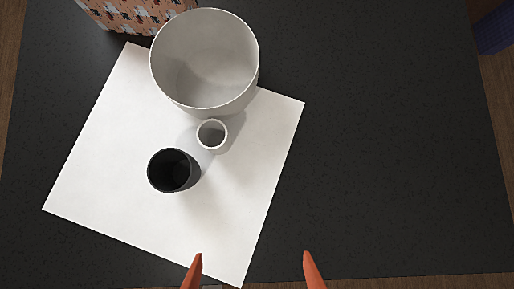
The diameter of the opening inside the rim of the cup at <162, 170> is 2.8 inches.
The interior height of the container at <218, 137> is 3.2 inches.
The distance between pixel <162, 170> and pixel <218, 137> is 5.1 inches.
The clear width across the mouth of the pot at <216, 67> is 7.6 inches.
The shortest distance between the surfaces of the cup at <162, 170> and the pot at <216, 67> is 2.8 inches.
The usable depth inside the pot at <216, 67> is 4.3 inches.
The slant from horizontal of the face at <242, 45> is 84°.
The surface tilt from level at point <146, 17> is 90°.
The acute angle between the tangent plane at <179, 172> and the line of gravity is 90°.
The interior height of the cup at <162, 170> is 3.7 inches.
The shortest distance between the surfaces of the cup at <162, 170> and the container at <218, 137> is 1.1 inches.
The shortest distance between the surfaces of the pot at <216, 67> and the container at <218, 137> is 0.3 inches.
